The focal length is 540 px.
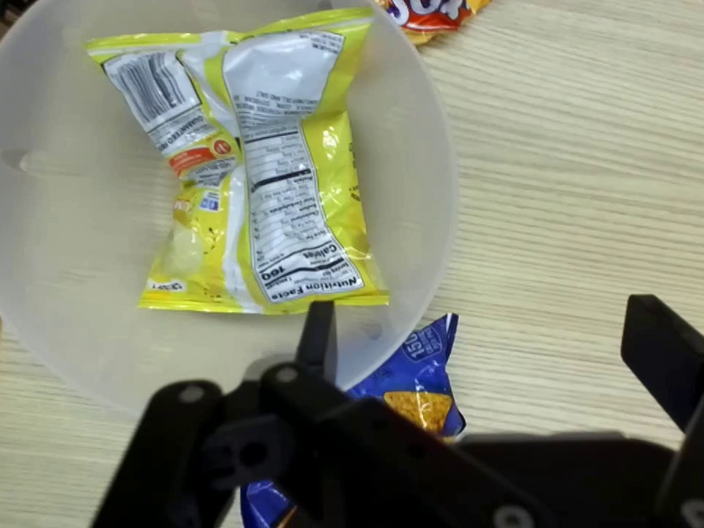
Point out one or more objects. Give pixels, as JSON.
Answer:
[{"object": "yellow chip bag", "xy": [293, 184]}]

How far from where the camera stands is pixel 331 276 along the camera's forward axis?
250mm

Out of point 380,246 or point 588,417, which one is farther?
point 588,417

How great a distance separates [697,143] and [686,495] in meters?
0.326

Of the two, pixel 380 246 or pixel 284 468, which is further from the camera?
pixel 380 246

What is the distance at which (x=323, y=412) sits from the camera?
0.098 meters

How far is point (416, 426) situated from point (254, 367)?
20.0cm

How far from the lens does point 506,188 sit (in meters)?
0.320

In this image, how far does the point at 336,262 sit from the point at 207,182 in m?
0.070

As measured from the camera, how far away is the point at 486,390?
1.085 ft

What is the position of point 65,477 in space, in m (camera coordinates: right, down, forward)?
(-0.163, 0.122, 0.316)

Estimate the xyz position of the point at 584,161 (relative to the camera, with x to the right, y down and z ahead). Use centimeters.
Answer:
(14.2, -6.3, 32.2)

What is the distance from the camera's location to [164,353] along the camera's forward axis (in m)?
0.273

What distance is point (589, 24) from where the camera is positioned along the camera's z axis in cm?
31.5

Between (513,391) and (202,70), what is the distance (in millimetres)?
252

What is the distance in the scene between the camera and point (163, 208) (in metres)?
0.304

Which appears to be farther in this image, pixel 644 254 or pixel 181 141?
pixel 644 254

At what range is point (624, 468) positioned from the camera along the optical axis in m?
0.087
